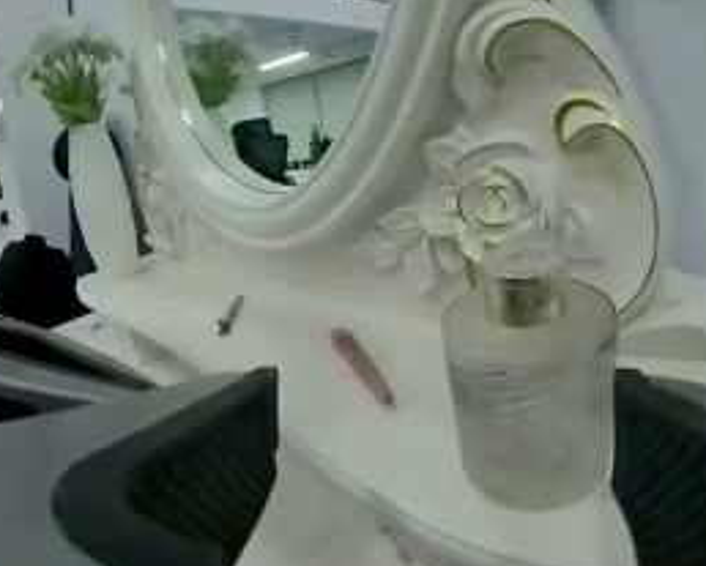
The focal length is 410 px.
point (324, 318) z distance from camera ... 35 cm
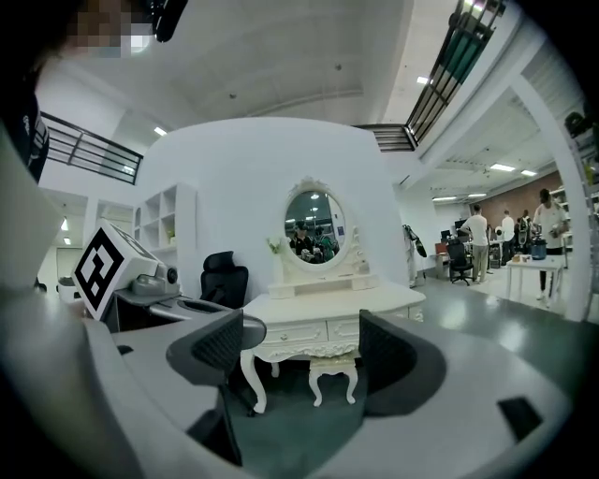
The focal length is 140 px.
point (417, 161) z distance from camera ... 232 cm
